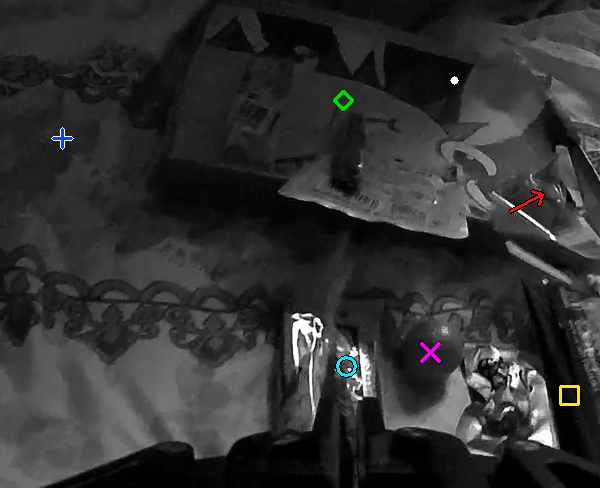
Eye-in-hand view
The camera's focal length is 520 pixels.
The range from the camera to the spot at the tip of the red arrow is 13.1 inches.
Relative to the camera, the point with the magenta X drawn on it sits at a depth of 9.9 inches.
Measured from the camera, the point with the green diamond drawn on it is 16.7 inches away.
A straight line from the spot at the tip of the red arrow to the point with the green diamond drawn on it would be 7.2 inches long.
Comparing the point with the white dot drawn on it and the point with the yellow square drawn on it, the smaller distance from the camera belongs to the point with the yellow square drawn on it.
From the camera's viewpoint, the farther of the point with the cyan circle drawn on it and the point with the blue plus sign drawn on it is the point with the blue plus sign drawn on it.
